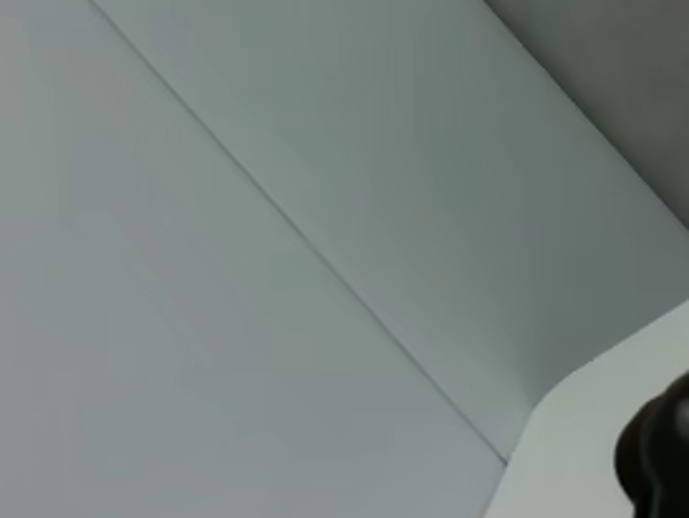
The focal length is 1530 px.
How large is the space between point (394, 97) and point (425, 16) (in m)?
0.08

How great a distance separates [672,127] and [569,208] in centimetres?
8.8

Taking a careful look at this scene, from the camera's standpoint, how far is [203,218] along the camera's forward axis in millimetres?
677

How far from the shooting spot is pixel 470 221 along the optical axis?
83.2 centimetres

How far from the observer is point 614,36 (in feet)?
3.02

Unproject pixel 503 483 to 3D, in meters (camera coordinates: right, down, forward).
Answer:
(0.076, 0.108, 0.756)

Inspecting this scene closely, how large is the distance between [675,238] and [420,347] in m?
0.27

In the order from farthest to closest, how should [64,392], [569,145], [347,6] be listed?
[569,145] > [347,6] > [64,392]

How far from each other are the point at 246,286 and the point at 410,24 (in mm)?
259

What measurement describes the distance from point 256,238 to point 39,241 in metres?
0.12

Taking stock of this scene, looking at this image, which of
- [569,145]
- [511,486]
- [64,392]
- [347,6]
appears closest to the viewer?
[64,392]

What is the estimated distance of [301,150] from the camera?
0.75 metres

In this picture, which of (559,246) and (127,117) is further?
(559,246)

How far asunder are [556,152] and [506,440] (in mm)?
222

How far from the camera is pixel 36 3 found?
2.170 ft

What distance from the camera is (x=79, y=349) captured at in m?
0.59

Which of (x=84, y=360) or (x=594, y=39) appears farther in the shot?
(x=594, y=39)

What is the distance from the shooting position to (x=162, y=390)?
0.61 meters

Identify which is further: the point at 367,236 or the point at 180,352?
the point at 367,236

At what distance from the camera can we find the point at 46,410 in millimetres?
569

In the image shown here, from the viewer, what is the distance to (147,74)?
695mm

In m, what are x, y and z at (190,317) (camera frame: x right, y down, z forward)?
(-0.065, 0.025, 0.645)

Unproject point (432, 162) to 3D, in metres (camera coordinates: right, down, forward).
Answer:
(0.048, -0.052, 0.830)
